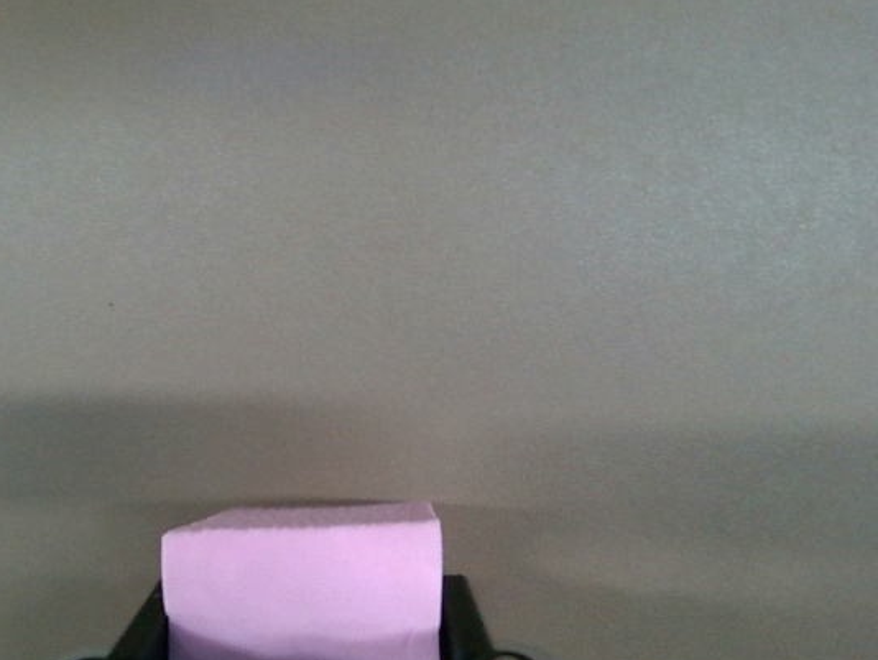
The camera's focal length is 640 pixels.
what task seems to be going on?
picking up or moving a block
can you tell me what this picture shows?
a pink block is held between the dark jaws of a gripper over a plain grayish-tan surface.
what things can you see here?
there's a pink block, dark gripper jaws and a plain grayish-tan surface.
